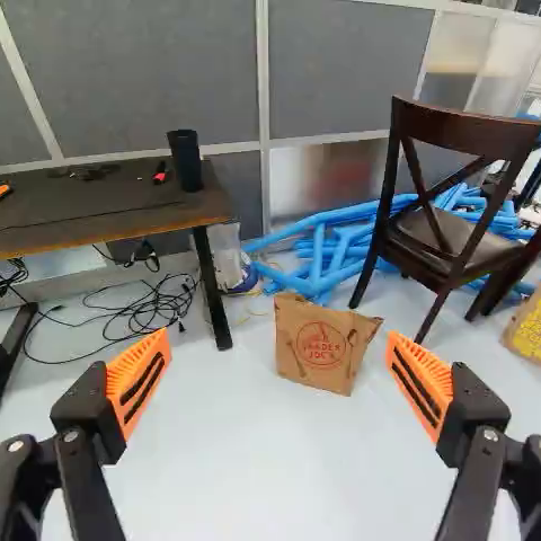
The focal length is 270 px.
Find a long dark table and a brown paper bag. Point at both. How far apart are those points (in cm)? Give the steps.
Long dark table: at (55, 215), depth ≈ 74.3 cm
Brown paper bag: at (319, 353), depth ≈ 99.6 cm
Offset across the image ≈ 88.7 cm
Depth offset = 99.6 − 74.3 = 25.3 cm
Straight-line distance = √(offset across the image² + depth offset²) = √(88.7² + 25.3²) = 92.2 cm
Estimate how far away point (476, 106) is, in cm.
156.1
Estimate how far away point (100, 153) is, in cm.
108.9
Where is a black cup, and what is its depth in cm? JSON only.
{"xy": [186, 161], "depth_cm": 80.5}
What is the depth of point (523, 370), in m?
1.105
